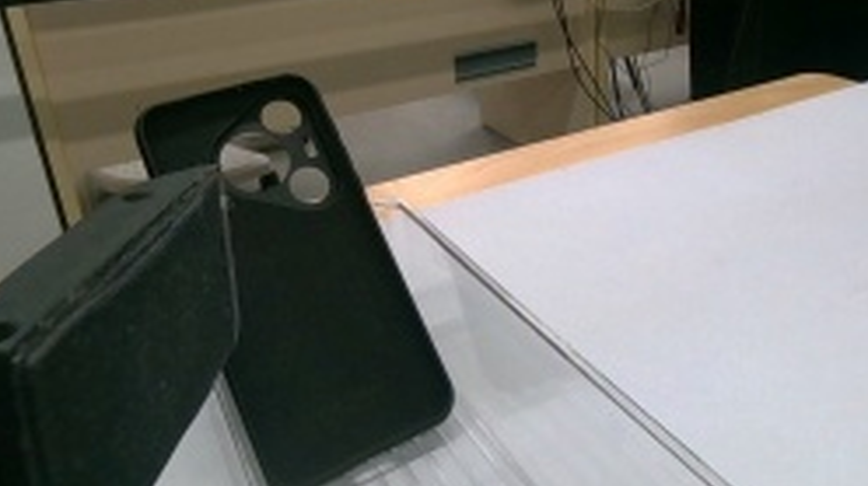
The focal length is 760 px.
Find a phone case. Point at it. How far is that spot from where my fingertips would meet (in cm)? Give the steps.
Where the fingertips would meet: at (563, 199), depth: about 11.4 cm
Phone case: at (341, 386), depth: about 29.6 cm
Forward = object depth - fingertip depth = 29.6 - 11.4 = 18.2 cm
Right of the fingertips: about -7.1 cm
Down from the fingertips: about 8.5 cm
Straight-line distance = sqrt(forward^2 + right^2 + down^2) = sqrt(18.2^2 + (-7.1)^2 + 8.5^2) = 21.3 cm
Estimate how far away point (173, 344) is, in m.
0.078
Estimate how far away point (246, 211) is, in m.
0.315
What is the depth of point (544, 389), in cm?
26.4
